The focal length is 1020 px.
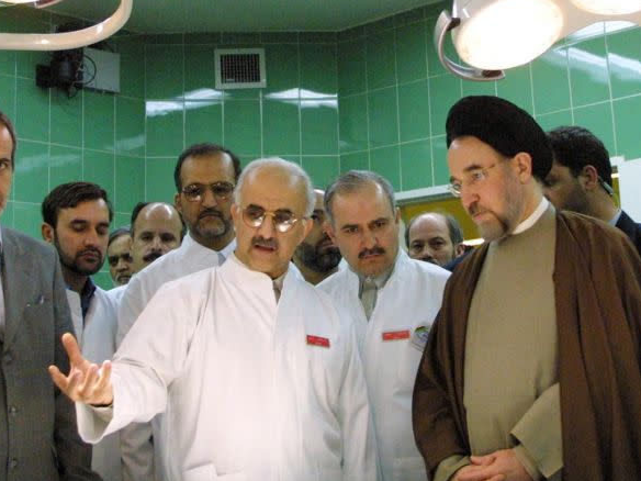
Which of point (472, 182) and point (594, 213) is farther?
point (594, 213)

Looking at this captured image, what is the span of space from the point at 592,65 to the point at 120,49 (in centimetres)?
342

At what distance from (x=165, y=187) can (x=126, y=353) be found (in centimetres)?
517

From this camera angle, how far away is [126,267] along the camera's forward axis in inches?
196

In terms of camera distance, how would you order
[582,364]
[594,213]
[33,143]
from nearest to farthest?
[582,364], [594,213], [33,143]

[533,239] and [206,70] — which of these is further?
[206,70]

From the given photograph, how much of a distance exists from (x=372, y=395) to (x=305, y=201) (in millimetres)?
678

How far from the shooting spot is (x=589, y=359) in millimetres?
2426

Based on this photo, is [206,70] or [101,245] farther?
[206,70]

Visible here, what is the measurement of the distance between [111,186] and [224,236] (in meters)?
4.02

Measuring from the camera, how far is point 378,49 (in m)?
7.72

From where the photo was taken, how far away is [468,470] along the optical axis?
2.46 metres

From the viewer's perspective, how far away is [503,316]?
8.62ft

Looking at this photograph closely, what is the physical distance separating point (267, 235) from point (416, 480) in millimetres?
859

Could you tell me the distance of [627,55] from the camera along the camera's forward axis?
21.2 feet

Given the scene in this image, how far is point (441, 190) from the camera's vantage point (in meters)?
7.25

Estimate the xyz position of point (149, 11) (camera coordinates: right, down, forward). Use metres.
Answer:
(-1.21, -1.63, 7.24)

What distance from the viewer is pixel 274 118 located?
25.3 ft

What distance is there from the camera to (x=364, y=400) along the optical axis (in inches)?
108

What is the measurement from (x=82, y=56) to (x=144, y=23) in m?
0.55

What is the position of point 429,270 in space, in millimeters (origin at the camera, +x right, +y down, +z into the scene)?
(348, 96, 3260)

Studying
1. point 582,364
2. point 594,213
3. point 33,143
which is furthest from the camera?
point 33,143

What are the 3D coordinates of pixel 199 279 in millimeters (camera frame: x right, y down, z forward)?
(-323, 104, 2713)
